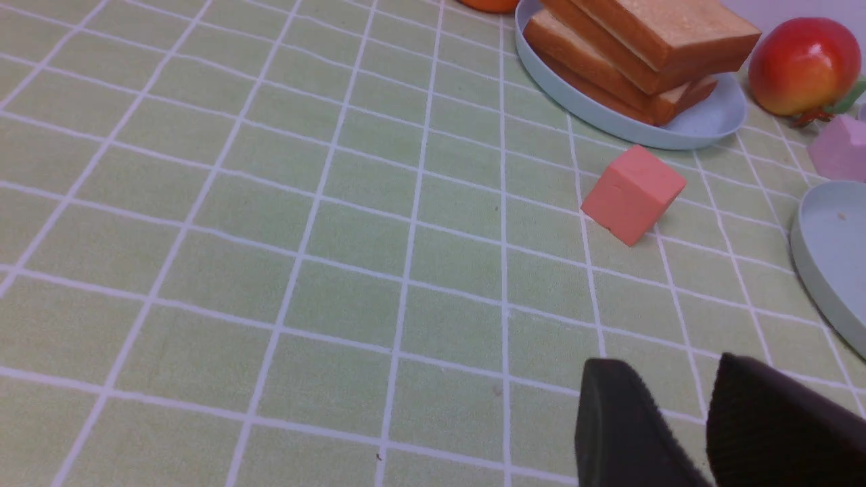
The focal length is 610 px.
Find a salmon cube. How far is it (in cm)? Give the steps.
Location: (634, 193)
Opposite edges: (606, 228), (660, 159)
Span in pixels = √((660 − 606)² + (228 − 159)²) = 88 px
Physical span ≈ 4.8 cm
Distance from the camera = focal length × physical span / span in pixels = 610 × 4.8 / 88 = 33.3 cm
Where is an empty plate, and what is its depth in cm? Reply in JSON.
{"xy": [831, 251], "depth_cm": 42.2}
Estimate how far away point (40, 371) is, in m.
0.205
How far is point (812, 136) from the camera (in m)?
0.512
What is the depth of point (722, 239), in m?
0.394
